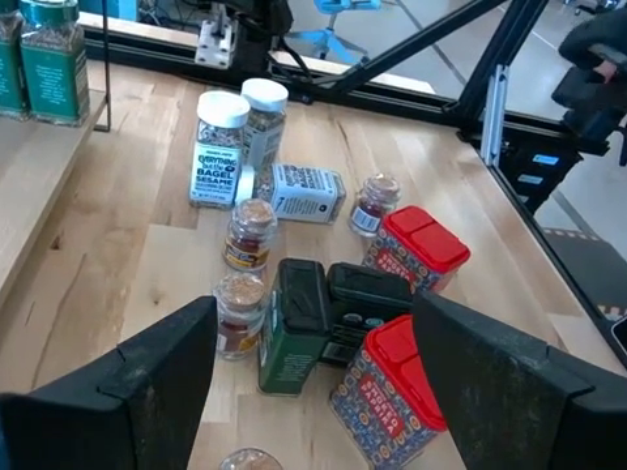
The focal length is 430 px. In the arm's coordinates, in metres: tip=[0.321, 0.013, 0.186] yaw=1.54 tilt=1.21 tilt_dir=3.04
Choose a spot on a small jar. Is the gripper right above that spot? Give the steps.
Small jar: pixel (378, 197)
Where the gripper would land: below the picture
Error right in the picture ≈ 0.121 m
Error up in the picture ≈ 0.275 m
Picture right, in the arm's axes = (cos(yaw), sin(yaw)) = (cos(1.54), sin(1.54)) = (0.031, 1.000)
Picture up, in the arm's axes = (-sin(yaw), cos(yaw)) = (-1.000, 0.031)
Move = error right × picture right + error up × picture up = 0.121 × (0.031, 1.000) + 0.275 × (-1.000, 0.031) = (-0.271, 0.130) m
Target = tip + move = (0.321, 0.013) + (-0.271, 0.130) = (0.050, 0.143) m
Length of the move = √((-0.271)² + 0.130²) = 0.301 m
Lined up (within 0.02 m)? 0.301 ≥ 0.02, so no
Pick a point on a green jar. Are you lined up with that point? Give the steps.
Green jar: pixel (52, 41)
Where the gripper would land: below the picture
Error right in the picture ≈ -0.187 m
Error up in the picture ≈ 0.299 m
Picture right, in the arm's axes = (cos(yaw), sin(yaw)) = (cos(1.54), sin(1.54)) = (0.031, 1.000)
Picture up, in the arm's axes = (-sin(yaw), cos(yaw)) = (-1.000, 0.031)
Move = error right × picture right + error up × picture up = -0.187 × (0.031, 1.000) + 0.299 × (-1.000, 0.031) = (-0.305, -0.178) m
Target = tip + move = (0.321, 0.013) + (-0.305, -0.178) = (0.016, -0.165) m
Length of the move = √((-0.305)² + (-0.178)²) = 0.353 m
Lined up (within 0.02 m)? 0.353 ≥ 0.02, so no
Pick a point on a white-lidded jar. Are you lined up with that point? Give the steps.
White-lidded jar: pixel (264, 92)
Where the gripper would land: below the picture
Error right in the picture ≈ -0.006 m
Error up in the picture ≈ 0.328 m
Picture right, in the arm's axes = (cos(yaw), sin(yaw)) = (cos(1.54), sin(1.54)) = (0.031, 1.000)
Picture up, in the arm's axes = (-sin(yaw), cos(yaw)) = (-1.000, 0.031)
Move = error right × picture right + error up × picture up = -0.006 × (0.031, 1.000) + 0.328 × (-1.000, 0.031) = (-0.328, 0.004) m
Target = tip + move = (0.321, 0.013) + (-0.328, 0.004) = (-0.007, 0.017) m
Length of the move = √((-0.328)² + 0.004²) = 0.328 m
Lined up (within 0.02 m)? 0.328 ≥ 0.02, so no
